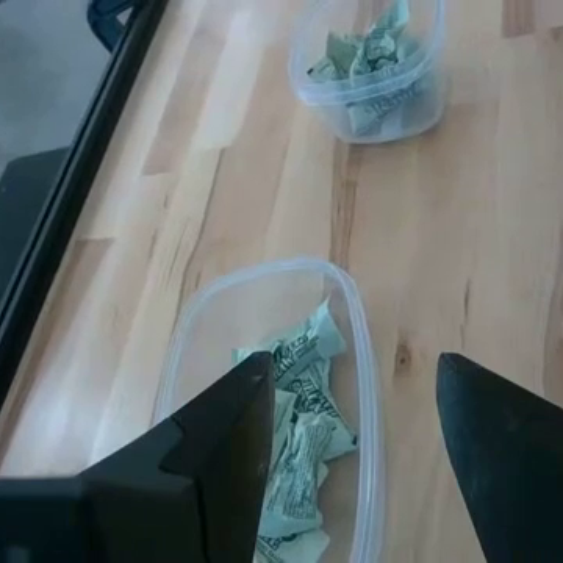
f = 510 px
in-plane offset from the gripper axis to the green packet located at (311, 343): left: 0.01 metres and down: 0.05 metres
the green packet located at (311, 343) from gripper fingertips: 0.12 metres
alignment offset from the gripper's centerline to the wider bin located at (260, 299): left: 0.04 metres and down: 0.05 metres
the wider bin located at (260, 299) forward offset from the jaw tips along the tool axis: 0.17 metres
